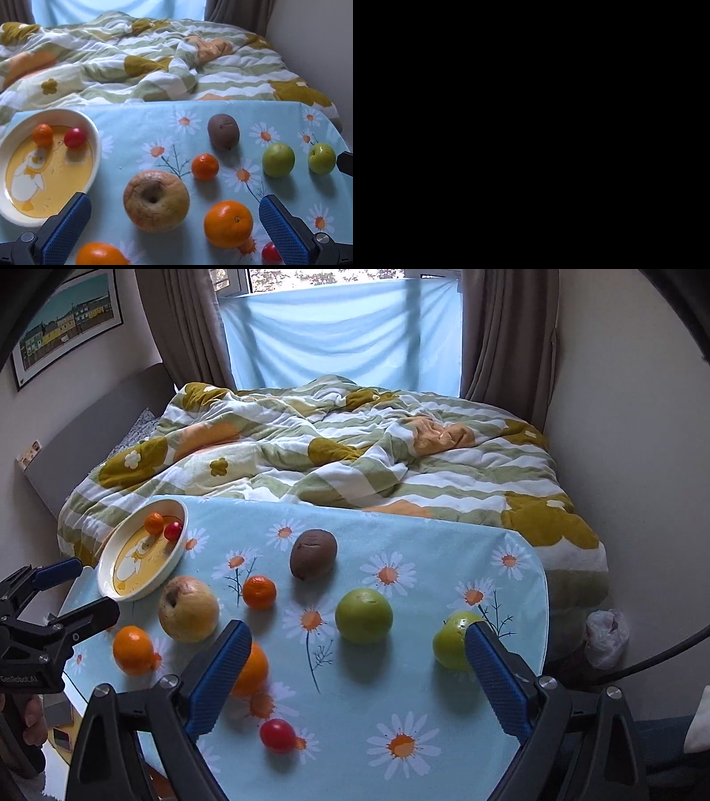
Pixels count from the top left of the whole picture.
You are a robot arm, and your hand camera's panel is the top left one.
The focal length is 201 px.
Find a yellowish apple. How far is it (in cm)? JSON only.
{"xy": [156, 200], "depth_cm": 20.0}
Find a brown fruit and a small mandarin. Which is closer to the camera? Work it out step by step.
Brown fruit: at (223, 131), depth ≈ 29.2 cm
Small mandarin: at (204, 166), depth ≈ 25.7 cm
Depths: 25.7 < 29.2
Answer: small mandarin
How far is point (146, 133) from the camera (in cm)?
32.2
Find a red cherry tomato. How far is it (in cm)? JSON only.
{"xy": [74, 138], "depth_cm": 27.1}
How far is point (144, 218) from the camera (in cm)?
18.8
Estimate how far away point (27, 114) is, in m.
0.34
